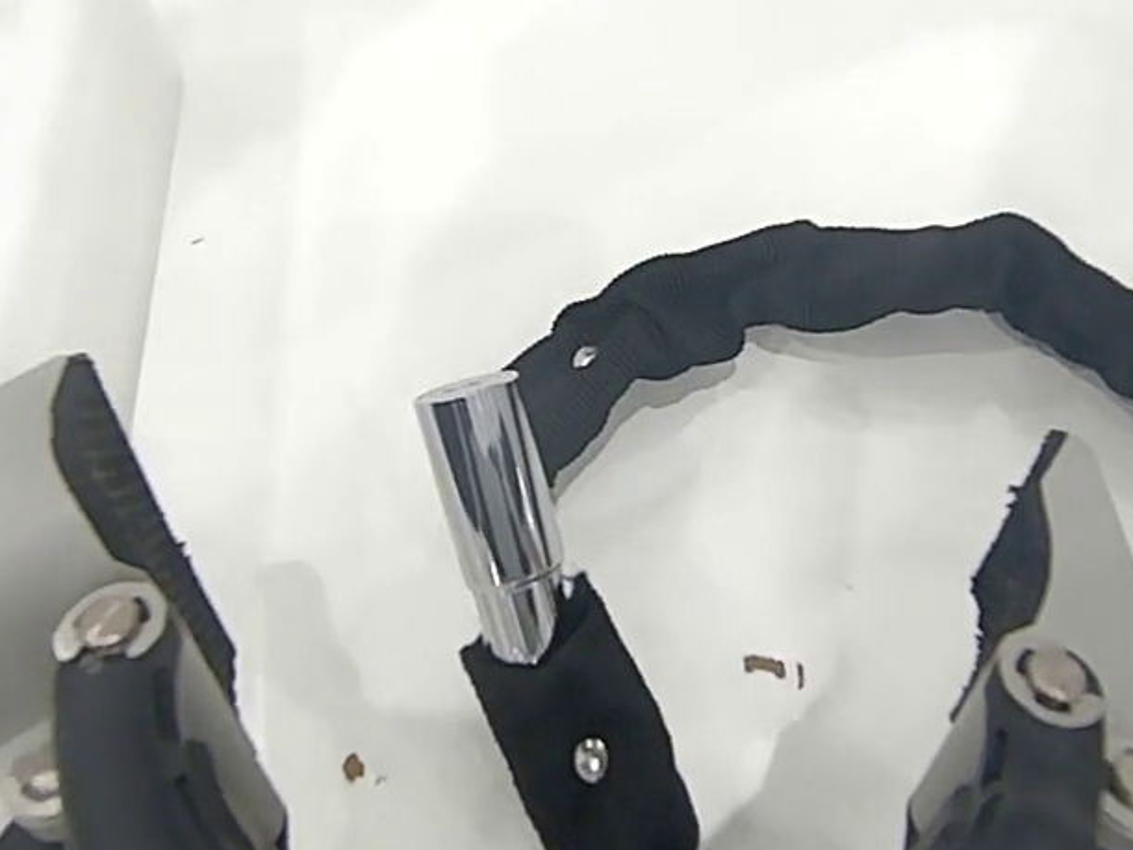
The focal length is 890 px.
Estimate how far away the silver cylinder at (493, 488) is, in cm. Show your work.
Real span ≈ 4.9 cm
Opposite edges: (464, 380), (540, 658)
Apparent span = √((540 − 464)² + (658 − 380)²) = 288 px
Distance from the camera = focal length × real span / apparent span = 890 × 4.9 / 288 = 15.1 cm
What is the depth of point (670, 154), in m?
0.228
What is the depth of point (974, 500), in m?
0.185
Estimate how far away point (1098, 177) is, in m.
0.218
